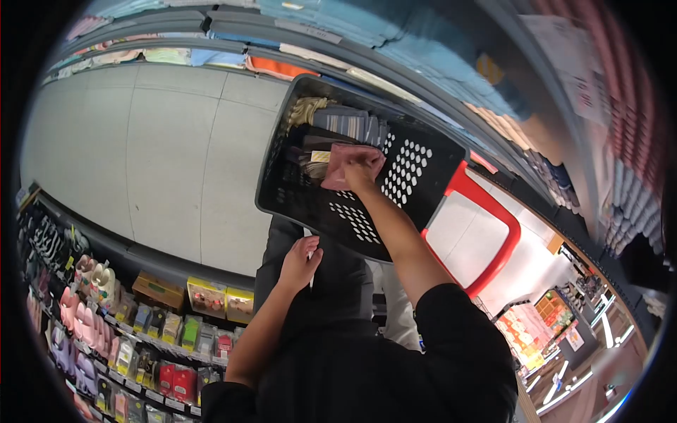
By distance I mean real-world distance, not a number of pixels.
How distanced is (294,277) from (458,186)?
432mm

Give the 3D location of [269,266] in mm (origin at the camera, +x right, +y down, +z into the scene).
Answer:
(-219, 141, 571)

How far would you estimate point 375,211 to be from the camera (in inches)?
19.01

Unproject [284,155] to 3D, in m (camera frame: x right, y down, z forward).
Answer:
(-0.258, -0.252, 0.840)

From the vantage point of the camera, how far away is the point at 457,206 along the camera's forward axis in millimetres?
1465

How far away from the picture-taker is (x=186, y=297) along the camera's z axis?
3.985 ft

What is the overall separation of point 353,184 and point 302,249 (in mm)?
230

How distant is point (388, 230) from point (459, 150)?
0.287 metres

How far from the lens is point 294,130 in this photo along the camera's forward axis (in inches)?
30.44

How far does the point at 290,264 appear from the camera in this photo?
1.409 feet

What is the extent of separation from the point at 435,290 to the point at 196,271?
71.54 inches

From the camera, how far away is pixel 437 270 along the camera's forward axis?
1.034ft

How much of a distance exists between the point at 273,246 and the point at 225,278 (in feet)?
4.242

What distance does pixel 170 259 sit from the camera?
1297 mm

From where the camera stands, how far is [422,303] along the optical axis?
0.289 m

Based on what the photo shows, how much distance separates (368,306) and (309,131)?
0.615 m

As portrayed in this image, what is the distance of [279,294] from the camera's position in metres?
0.388

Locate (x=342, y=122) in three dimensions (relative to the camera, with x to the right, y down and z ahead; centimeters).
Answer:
(-1.6, -33.7, 72.3)
